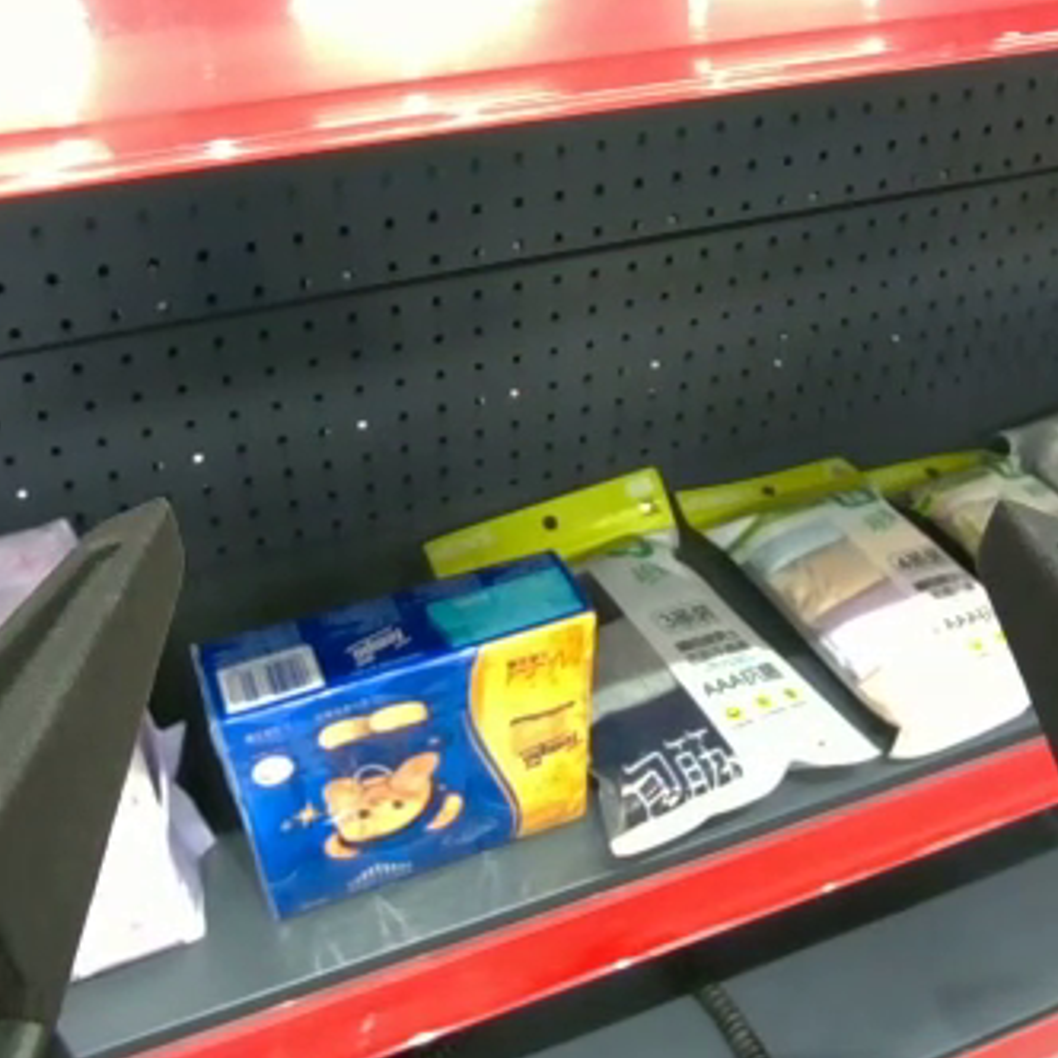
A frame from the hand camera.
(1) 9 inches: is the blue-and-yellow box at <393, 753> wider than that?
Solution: No
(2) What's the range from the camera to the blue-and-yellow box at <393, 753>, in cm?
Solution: Approximately 43.8 centimetres
